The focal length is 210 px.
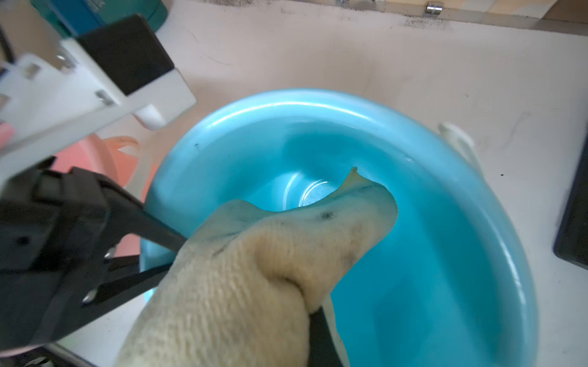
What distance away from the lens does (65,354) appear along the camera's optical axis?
1.210 feet

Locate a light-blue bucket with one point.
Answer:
(429, 254)

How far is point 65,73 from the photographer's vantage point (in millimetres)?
90

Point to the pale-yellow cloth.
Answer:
(254, 269)

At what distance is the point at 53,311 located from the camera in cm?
9.4

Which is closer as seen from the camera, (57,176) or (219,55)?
(57,176)

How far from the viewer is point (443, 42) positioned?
0.35 m

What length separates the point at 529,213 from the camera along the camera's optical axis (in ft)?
0.96

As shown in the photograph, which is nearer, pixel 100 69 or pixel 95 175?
pixel 100 69

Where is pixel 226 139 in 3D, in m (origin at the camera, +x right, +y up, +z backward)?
(-0.044, 0.024, -0.128)

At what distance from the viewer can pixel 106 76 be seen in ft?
0.32

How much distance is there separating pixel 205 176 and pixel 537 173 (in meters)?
0.44

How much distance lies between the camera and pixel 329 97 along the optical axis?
90 millimetres

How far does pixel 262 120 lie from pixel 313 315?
0.290ft

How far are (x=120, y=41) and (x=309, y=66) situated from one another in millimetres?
336

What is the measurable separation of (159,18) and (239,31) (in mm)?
174

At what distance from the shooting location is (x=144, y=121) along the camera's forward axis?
0.380 ft

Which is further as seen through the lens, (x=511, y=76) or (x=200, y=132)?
(x=511, y=76)

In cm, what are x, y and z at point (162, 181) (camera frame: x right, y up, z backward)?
(-8.7, 0.0, -13.4)
